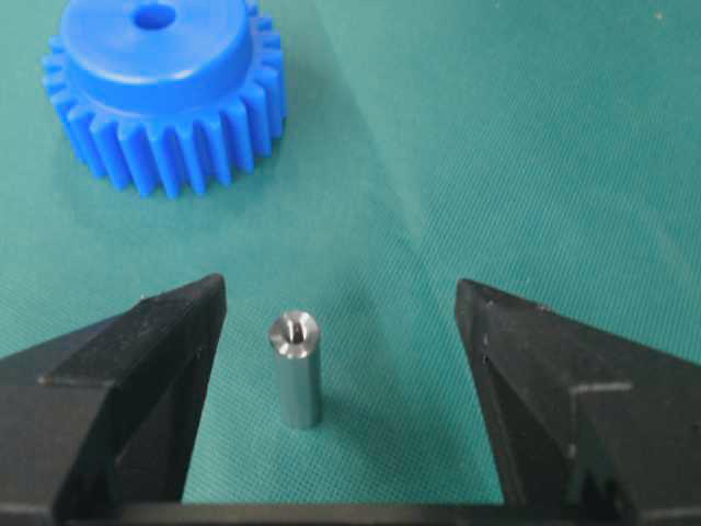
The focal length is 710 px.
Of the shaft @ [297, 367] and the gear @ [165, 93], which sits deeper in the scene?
gear
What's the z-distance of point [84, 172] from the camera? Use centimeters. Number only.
24.9
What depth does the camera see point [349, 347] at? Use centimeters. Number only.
21.6
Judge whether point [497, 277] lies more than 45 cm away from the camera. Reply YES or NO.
NO
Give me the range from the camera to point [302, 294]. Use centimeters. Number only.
22.5
